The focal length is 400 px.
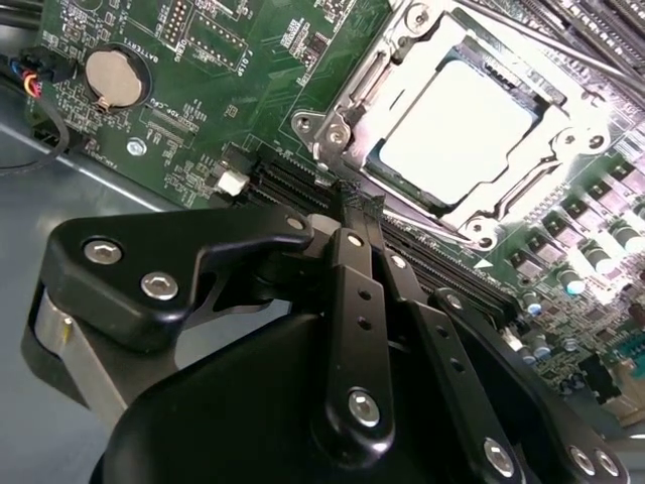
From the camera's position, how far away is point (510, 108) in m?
0.14

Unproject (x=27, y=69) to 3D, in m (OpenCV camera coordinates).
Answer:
(-0.097, -0.057, 0.131)

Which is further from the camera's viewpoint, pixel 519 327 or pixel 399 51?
pixel 519 327

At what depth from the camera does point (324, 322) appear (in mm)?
86

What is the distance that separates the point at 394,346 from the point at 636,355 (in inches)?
7.16

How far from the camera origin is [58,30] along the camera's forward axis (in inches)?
5.51

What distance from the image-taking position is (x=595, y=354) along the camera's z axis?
210 millimetres

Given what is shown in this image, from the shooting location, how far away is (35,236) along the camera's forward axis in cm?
16.8

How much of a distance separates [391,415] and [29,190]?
5.99 inches

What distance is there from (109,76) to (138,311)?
0.369ft

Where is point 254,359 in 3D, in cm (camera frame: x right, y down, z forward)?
(-1.2, 2.1, 7.1)

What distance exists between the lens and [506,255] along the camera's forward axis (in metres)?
0.18

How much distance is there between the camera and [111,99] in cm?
14.6

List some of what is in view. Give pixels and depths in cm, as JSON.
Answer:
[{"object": "cpu", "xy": [459, 132], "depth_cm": 14.1}]

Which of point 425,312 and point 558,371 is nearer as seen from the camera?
point 425,312

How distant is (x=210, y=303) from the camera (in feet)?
0.32

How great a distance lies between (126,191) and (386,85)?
11.4 centimetres

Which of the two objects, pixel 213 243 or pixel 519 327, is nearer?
pixel 213 243
